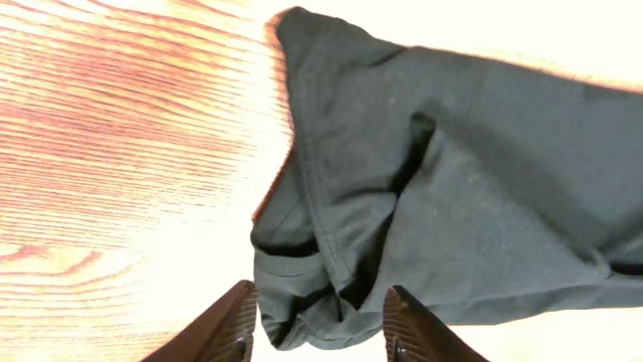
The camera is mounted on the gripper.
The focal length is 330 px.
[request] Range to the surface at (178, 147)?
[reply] 19.1 cm
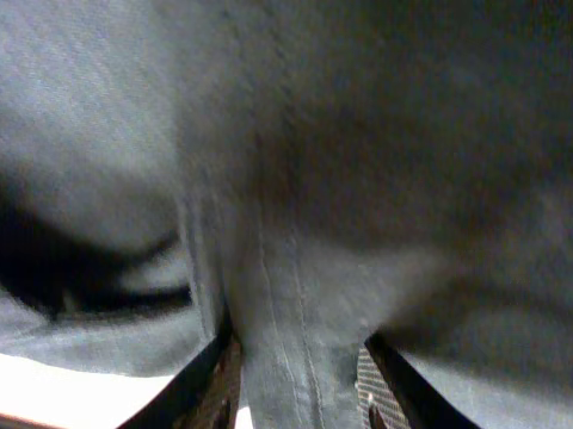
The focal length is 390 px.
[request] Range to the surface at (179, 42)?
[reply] 7.3 cm
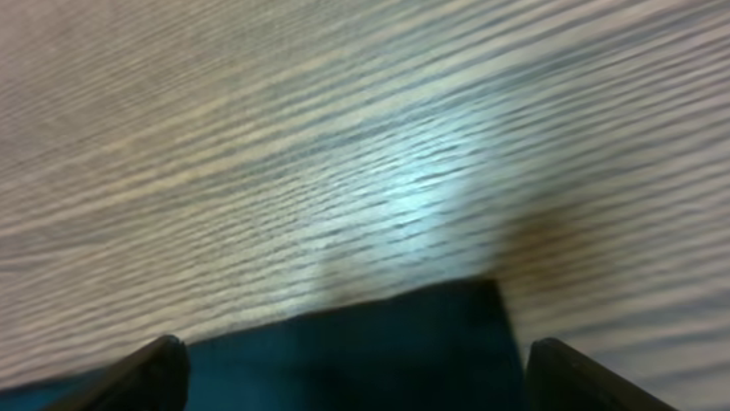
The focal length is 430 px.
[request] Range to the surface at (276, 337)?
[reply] 16.2 cm
